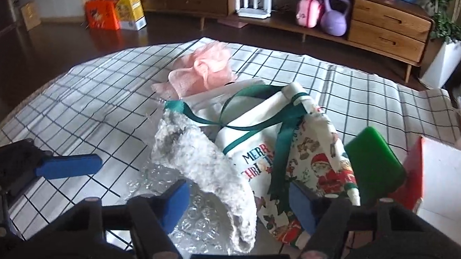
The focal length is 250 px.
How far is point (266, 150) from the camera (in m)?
0.29
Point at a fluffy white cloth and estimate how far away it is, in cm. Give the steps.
Location: (183, 148)
Edges: (158, 125), (255, 230)
Apparent span = sqrt((255 - 158)^2 + (230 - 125)^2) = 143 px
Physical span: about 10.8 cm
Depth = focal length * physical span / apparent span = 250 * 10.8 / 143 = 18.9 cm
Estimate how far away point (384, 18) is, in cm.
121.9
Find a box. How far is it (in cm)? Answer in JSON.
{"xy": [128, 8], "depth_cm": 186.3}
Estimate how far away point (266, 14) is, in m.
1.67
